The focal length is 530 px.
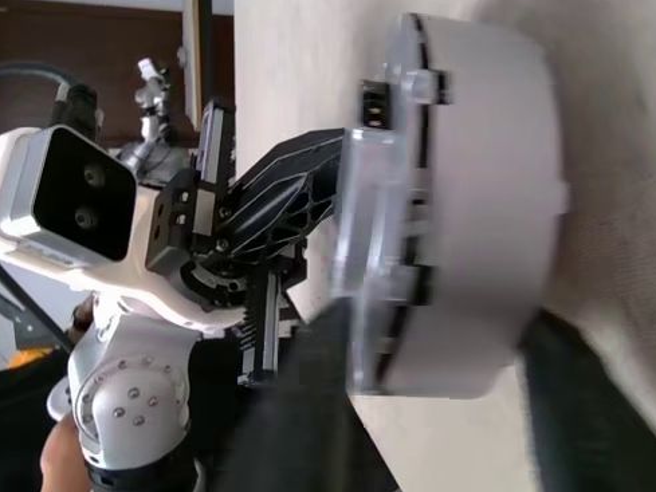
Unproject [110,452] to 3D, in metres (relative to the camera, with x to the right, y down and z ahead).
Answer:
(-0.104, 0.099, 0.262)

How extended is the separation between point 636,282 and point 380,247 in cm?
4.9

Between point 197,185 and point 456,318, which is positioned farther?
point 197,185

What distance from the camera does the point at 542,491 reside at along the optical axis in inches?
3.03

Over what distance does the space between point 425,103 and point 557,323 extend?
4.2 centimetres

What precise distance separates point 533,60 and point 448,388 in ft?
0.207

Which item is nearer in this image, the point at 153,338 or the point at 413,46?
the point at 413,46

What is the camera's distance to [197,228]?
19.2 centimetres

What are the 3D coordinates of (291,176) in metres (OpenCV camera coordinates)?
(-0.012, -0.023, 0.176)

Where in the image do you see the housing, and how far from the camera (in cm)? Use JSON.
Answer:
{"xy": [470, 200], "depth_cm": 8.4}

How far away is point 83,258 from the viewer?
184 millimetres

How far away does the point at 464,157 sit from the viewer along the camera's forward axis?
0.260 ft

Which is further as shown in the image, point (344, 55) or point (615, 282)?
point (344, 55)

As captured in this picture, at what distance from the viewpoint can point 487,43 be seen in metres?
0.090

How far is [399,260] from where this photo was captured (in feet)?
0.276

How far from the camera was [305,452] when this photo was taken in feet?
0.212

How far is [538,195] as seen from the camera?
0.282 feet
